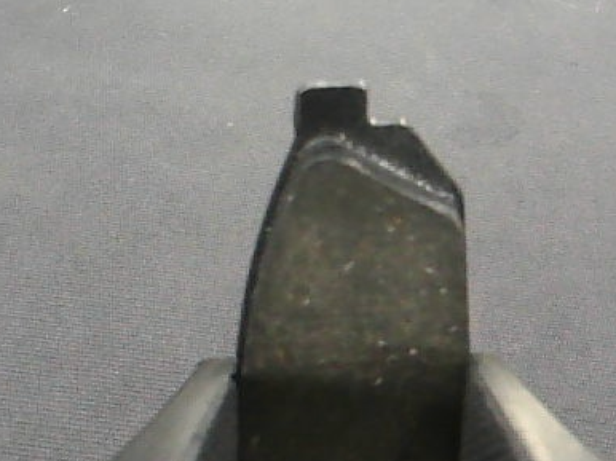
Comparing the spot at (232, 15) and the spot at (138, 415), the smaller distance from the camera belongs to the spot at (138, 415).
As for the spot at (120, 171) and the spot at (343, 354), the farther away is the spot at (120, 171).
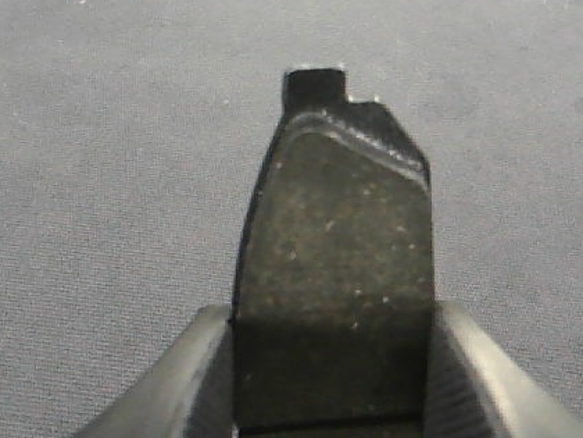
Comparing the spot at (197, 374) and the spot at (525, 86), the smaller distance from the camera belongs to the spot at (197, 374).
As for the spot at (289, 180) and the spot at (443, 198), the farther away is the spot at (443, 198).
